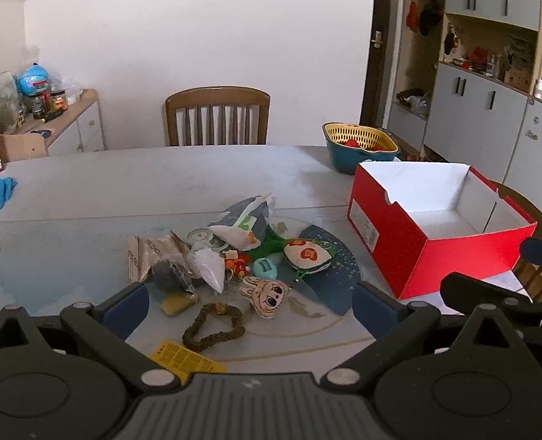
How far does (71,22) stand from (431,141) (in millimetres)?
2823

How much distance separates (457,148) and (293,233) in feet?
7.793

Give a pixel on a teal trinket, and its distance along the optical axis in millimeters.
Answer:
(265,267), 427 millimeters

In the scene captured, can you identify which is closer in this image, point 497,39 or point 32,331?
point 32,331

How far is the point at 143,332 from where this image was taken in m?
0.339

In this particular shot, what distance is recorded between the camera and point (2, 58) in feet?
2.556

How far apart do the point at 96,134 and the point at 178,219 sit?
3.218 feet

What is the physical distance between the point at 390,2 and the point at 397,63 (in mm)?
693

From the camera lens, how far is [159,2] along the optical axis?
40.97 inches

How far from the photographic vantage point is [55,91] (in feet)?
3.203

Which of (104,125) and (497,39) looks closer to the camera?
(104,125)

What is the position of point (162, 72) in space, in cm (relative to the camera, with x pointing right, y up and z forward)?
(-47.0, 64.7, 122.4)

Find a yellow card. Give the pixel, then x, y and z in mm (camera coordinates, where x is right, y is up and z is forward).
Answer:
(186, 358), at (-82, -139, 288)

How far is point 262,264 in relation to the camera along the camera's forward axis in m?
0.434

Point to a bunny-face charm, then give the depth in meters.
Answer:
[266,294], 0.372 meters

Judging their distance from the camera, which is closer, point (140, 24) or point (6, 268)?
point (6, 268)

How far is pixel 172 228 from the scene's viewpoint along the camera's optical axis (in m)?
0.509

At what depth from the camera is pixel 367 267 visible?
1.525 feet

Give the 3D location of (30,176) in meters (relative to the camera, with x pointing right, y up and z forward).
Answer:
(-0.602, 0.104, 0.622)

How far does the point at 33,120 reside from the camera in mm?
922
